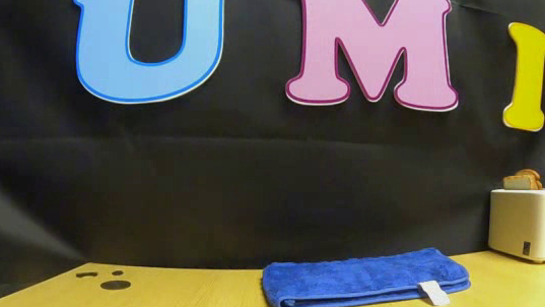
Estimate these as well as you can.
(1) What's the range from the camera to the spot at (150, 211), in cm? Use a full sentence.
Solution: From where the picture was taken, the spot at (150, 211) is about 59.4 cm away.
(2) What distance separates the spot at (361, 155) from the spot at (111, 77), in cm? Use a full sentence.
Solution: A straight line from the spot at (361, 155) to the spot at (111, 77) would be 50.7 cm long.
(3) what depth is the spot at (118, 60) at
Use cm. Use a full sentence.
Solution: In this image, the depth of the spot at (118, 60) is roughly 54.0 cm.
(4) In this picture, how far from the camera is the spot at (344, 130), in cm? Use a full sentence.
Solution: The spot at (344, 130) sits 60.8 cm from the camera.
